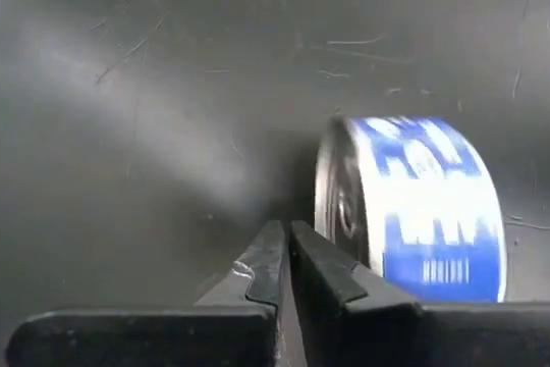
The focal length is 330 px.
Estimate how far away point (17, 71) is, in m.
0.173
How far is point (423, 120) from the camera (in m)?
0.115
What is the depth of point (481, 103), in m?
0.157
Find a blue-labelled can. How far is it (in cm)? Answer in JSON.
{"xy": [407, 205], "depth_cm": 9.3}
